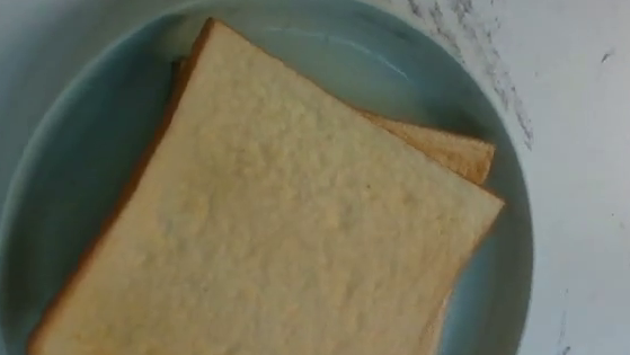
What's the z-distance of the toast near x=267, y=245 from the camera?
(A) 252 cm
(B) 64 cm
(C) 32 cm
(D) 127 cm
=> C
is the plate near x=63, y=145 closer than 60 cm to the camera
(A) Yes
(B) No
=> A
Is the point at x=229, y=135 further away from the camera than the point at x=505, y=310?
(A) No
(B) Yes
=> A
Depth estimate for the point at x=185, y=205, please.
(A) 31 cm
(B) 20 cm
=> A
Tell me how far into the scene the point at x=384, y=131 sits, measured from the camera.
(A) 21 cm
(B) 33 cm
=> B
How far away does the point at x=225, y=343 sit from the point where this was shot?
(A) 32 cm
(B) 63 cm
=> A
